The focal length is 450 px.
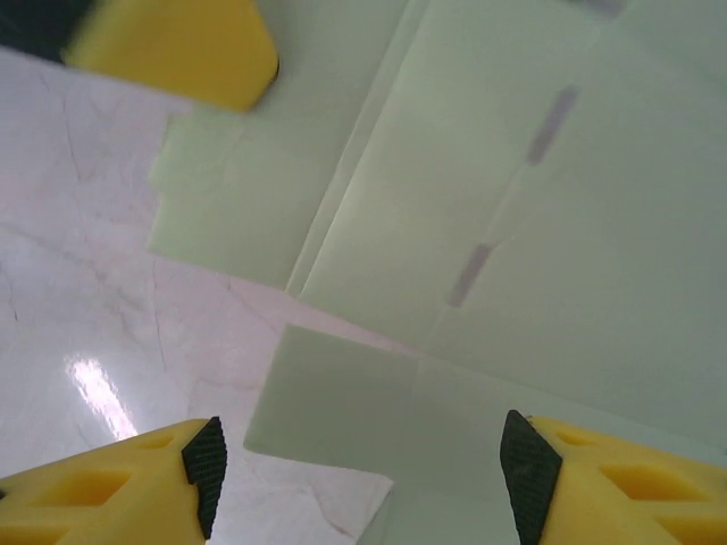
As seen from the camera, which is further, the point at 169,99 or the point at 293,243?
the point at 169,99

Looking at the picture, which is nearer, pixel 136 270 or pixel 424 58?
pixel 424 58

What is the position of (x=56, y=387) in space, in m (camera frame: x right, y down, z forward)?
(-0.151, 0.057, 0.221)

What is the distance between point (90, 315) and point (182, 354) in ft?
0.183

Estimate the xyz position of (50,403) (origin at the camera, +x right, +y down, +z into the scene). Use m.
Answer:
(-0.153, 0.064, 0.219)

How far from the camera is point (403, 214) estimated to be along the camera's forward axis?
125mm

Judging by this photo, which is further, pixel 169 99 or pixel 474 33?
pixel 169 99

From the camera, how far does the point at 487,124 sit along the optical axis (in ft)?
0.403

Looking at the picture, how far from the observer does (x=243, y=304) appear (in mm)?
227

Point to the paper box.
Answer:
(545,227)

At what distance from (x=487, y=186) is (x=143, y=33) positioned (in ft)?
0.305

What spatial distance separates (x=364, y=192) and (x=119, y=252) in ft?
0.579

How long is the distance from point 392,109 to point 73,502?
0.347 feet

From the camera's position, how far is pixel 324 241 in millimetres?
123

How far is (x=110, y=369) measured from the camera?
0.222 m

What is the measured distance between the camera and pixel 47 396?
0.220 metres

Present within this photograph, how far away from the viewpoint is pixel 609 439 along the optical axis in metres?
0.076

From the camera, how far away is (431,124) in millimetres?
119
